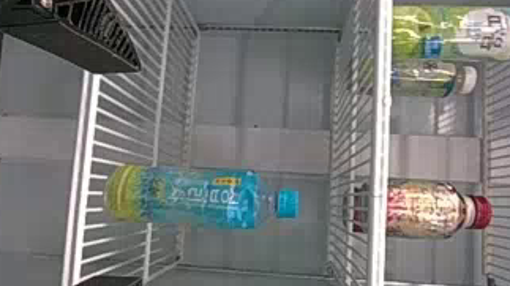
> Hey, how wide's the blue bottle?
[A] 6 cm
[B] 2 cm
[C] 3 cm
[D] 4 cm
A
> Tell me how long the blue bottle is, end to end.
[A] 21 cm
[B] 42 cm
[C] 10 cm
A
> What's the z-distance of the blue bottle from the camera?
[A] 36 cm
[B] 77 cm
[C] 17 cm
A
